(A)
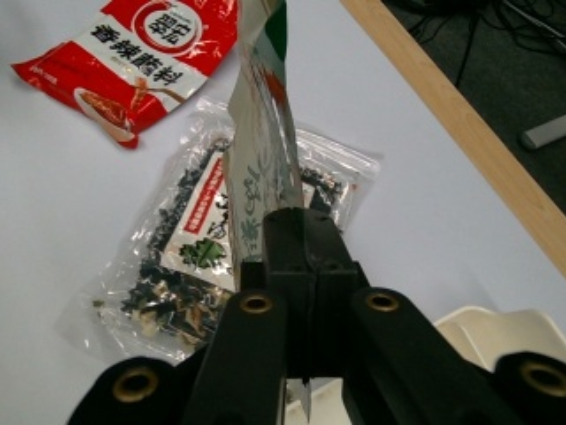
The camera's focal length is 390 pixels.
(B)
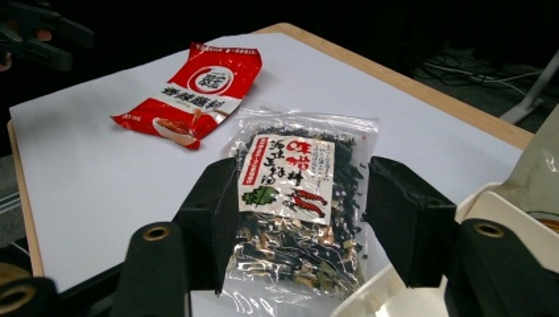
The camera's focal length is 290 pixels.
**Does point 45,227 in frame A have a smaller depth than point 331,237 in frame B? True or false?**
false

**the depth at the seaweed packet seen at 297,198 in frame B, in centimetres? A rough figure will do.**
28

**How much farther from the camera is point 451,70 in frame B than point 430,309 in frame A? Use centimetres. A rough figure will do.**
140

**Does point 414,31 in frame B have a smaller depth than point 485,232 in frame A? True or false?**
false

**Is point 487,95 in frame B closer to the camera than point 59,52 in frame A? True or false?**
false

